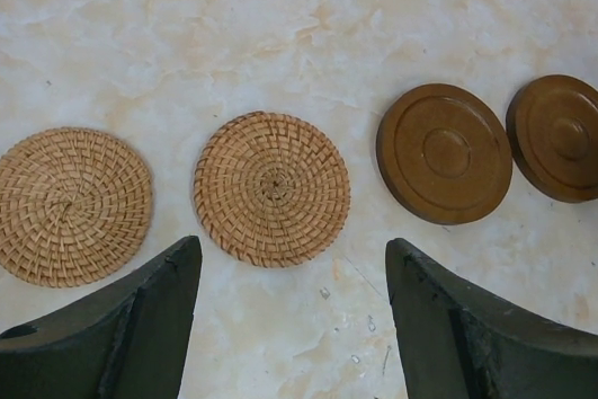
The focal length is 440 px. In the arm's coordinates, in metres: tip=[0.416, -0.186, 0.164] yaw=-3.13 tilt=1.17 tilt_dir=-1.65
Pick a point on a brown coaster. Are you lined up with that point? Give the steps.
Brown coaster: at (65, 203)
Where the gripper would land if lowered vertically: (251, 286)
Error right in the picture ≈ -0.115 m
Error up in the picture ≈ 0.046 m
Picture right, in the arm's axes = (cos(yaw), sin(yaw)) = (cos(-3.13), sin(-3.13)) = (-1.000, -0.012)
Picture up, in the arm's axes = (-sin(yaw), cos(yaw)) = (0.012, -1.000)
Move = error right × picture right + error up × picture up = -0.115 × (-1.000, -0.012) + 0.046 × (0.012, -1.000) = (0.116, -0.045) m
Goal = tip + move = (0.416, -0.186) + (0.116, -0.045) = (0.532, -0.231) m
Length of the move = √(0.116² + (-0.045)²) = 0.124 m
Lined up (within 0.02 m)? 0.124 ≥ 0.02, so no
